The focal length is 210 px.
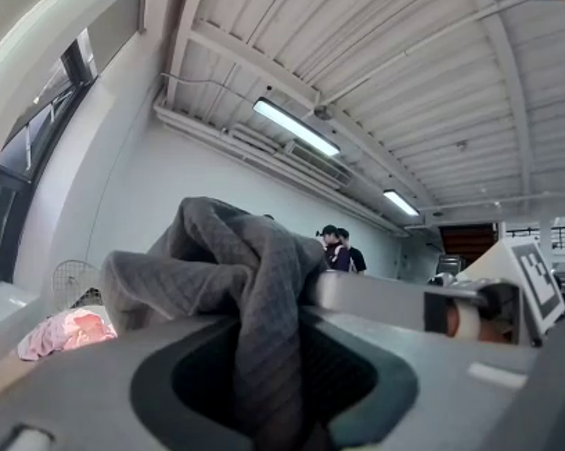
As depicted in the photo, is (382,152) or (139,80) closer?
(139,80)

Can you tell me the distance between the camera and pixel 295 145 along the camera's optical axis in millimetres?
2857

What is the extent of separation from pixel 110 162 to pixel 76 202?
59.7cm

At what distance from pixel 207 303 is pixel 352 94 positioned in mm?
2456

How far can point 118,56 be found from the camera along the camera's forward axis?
3.412 feet

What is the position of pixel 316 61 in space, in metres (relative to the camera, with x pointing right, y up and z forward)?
(0.336, 1.523, 1.612)

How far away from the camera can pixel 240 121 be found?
2.793m

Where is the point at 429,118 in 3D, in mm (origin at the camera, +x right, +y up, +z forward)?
(1675, 1166, 1910)

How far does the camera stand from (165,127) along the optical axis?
102.02 inches

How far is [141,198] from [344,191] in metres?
3.633

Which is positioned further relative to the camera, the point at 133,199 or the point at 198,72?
the point at 133,199

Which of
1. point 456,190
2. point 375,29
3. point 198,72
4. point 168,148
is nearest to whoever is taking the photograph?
point 375,29

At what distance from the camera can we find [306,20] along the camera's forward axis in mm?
1222

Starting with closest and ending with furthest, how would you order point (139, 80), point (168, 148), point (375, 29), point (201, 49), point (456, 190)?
1. point (375, 29)
2. point (139, 80)
3. point (201, 49)
4. point (168, 148)
5. point (456, 190)

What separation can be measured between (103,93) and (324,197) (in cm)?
377.6

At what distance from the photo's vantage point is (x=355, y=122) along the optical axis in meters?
2.319

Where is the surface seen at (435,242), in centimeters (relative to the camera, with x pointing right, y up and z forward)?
(456.9, -58.9, 555.8)

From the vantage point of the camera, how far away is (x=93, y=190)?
1375mm

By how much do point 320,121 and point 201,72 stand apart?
157.6cm

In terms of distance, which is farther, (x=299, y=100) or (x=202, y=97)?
(x=202, y=97)

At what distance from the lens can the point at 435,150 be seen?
7.830 feet

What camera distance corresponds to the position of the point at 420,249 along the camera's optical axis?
5.763 m

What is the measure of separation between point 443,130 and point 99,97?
11.140 ft
